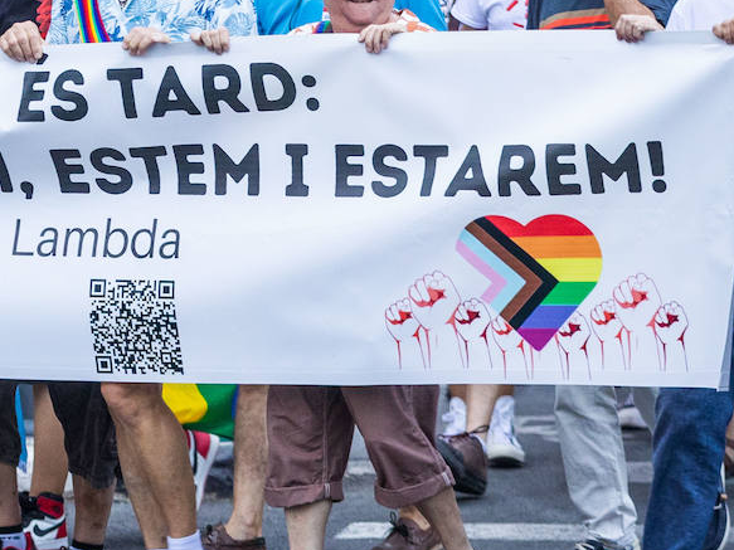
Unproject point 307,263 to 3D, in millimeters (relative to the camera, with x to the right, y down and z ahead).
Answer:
(-160, -31, 13358)

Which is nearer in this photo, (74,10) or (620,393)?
(74,10)

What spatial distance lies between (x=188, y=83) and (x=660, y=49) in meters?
1.36

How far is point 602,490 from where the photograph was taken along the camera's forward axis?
14908 mm

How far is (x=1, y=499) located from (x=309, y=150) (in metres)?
1.79

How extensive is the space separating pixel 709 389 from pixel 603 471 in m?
1.40

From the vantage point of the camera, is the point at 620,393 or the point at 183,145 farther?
the point at 620,393

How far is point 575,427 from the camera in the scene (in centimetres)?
1489

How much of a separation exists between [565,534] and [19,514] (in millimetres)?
2202

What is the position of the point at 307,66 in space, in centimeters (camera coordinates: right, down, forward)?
(-16, -56, 1330)

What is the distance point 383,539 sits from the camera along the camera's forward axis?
52.5ft

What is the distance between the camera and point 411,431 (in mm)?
13370

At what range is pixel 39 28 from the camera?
13978 mm

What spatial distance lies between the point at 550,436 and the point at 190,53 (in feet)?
19.4

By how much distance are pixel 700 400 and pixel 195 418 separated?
7.10ft

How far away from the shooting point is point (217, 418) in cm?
1511

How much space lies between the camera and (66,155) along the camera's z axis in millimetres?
13708

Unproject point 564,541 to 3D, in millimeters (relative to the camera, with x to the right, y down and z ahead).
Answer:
(635, 858, 15894)

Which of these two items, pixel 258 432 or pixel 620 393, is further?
pixel 620 393

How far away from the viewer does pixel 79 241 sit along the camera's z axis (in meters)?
13.7

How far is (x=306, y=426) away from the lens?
13.4 metres
